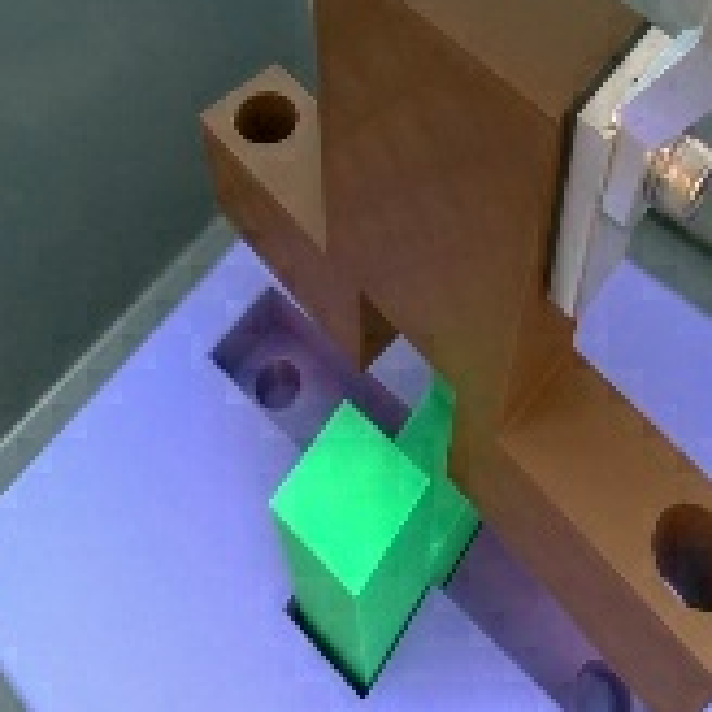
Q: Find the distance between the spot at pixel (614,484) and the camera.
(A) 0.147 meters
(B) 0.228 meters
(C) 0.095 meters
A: A
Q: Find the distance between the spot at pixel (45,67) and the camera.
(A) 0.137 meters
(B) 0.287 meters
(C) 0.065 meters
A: B
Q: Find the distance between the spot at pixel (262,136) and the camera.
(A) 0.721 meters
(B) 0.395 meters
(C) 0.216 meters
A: C
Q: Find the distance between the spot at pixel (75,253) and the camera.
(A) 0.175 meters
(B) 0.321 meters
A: B
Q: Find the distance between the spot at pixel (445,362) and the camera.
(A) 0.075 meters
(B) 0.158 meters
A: B
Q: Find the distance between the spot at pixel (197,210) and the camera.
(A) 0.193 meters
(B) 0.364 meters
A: B
